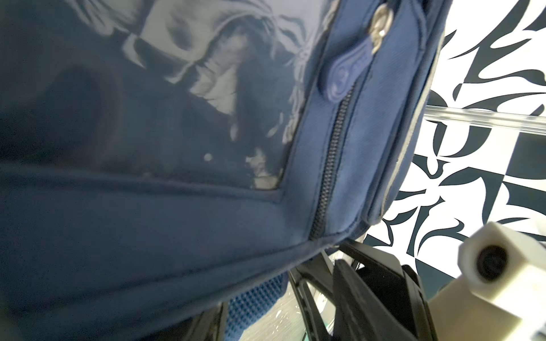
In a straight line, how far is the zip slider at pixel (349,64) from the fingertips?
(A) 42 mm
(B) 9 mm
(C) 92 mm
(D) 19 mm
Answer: C
